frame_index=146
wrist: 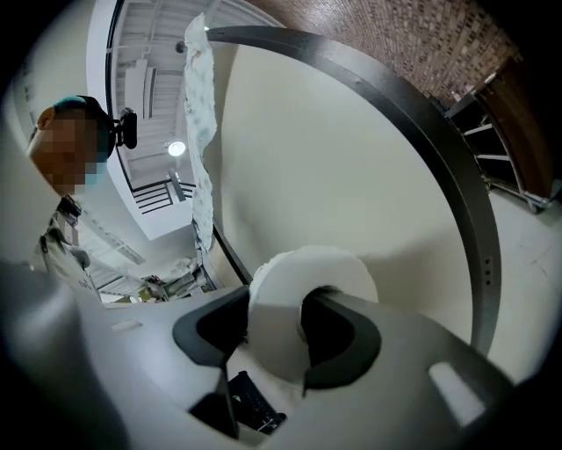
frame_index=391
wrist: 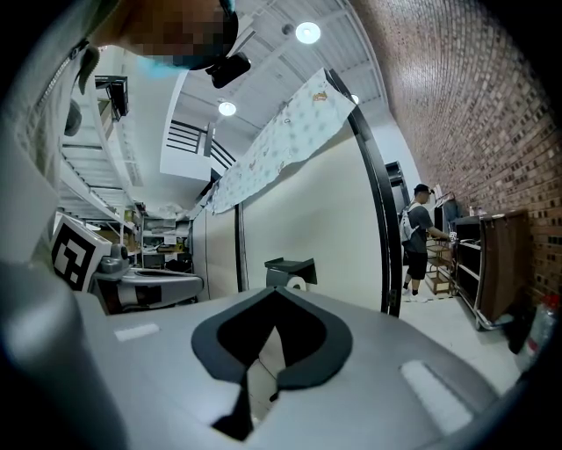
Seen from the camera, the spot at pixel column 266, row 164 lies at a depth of 0.68 m.
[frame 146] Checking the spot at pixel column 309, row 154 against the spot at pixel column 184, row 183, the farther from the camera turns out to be the spot at pixel column 184, row 183.
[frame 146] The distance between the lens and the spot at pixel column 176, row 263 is 2.65 m.
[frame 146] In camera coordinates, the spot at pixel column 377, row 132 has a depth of 0.08 m.
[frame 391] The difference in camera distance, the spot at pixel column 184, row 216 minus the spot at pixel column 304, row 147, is 2.33 m.
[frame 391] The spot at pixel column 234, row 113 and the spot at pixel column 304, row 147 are 5.01 m apart.
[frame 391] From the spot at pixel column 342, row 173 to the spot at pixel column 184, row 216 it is 3.46 m.
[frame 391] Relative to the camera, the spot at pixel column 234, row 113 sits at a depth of 3.70 m.
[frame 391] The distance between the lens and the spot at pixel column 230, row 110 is 3.39 m.
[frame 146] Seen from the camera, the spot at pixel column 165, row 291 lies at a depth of 2.29 m.
